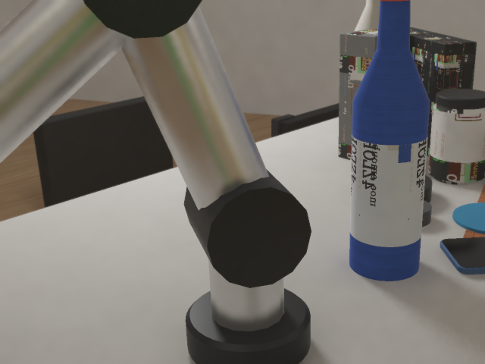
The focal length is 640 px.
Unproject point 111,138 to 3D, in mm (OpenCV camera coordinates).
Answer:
(-507, -169, 2468)

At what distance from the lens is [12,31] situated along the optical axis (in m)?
0.423

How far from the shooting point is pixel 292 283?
67.7cm

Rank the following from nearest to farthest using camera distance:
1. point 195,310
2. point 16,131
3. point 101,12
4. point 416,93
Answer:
point 101,12 < point 16,131 < point 195,310 < point 416,93

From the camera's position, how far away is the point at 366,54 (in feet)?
3.197

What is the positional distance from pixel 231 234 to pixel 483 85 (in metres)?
3.207

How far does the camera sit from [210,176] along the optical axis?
48.0cm

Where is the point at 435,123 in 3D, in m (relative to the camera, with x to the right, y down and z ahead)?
(0.281, -0.084, 0.925)

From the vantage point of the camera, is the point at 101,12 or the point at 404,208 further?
the point at 404,208

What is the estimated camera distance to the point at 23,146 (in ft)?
11.497

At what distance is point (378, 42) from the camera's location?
622 millimetres

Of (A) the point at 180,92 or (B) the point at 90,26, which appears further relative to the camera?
(A) the point at 180,92

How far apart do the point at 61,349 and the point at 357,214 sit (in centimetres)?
32.2

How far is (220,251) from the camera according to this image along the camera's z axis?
0.484 metres

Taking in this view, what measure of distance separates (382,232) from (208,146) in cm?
26.3

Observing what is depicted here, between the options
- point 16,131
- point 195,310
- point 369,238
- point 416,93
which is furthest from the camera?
point 369,238

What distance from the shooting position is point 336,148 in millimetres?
1122

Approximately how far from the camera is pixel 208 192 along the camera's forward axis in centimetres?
48.9

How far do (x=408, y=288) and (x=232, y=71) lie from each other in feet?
11.271

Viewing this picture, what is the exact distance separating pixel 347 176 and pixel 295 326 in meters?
0.480

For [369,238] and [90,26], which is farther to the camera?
[369,238]

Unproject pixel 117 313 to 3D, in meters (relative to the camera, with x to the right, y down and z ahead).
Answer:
(-0.124, 0.131, 0.633)

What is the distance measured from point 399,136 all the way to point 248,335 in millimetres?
244
